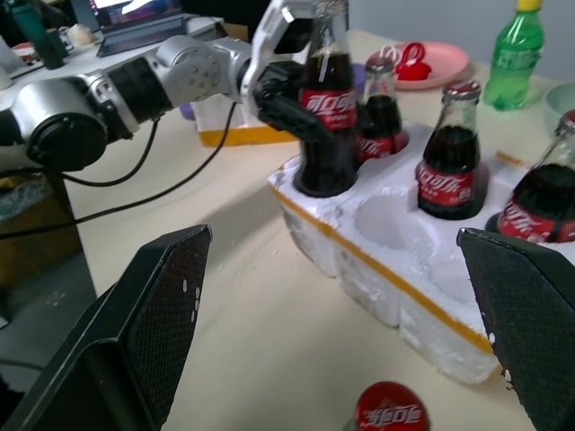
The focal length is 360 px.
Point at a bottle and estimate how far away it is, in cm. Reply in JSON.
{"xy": [519, 42], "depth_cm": 50.5}
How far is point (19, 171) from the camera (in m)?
0.296
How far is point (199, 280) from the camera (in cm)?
8.9
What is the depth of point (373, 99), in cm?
34.2
